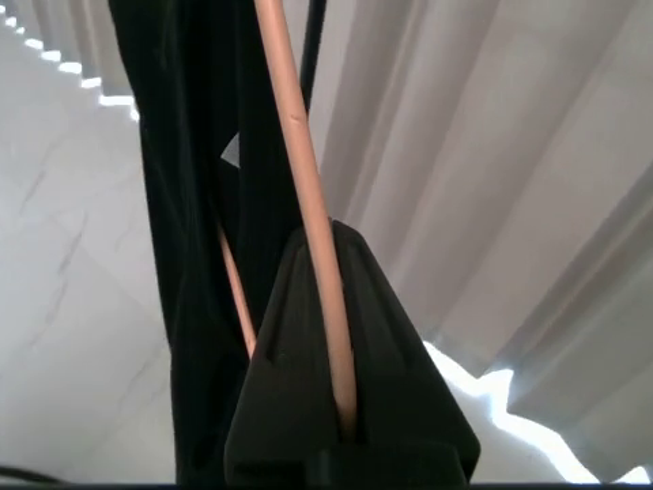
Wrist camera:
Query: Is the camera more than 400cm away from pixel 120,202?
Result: No
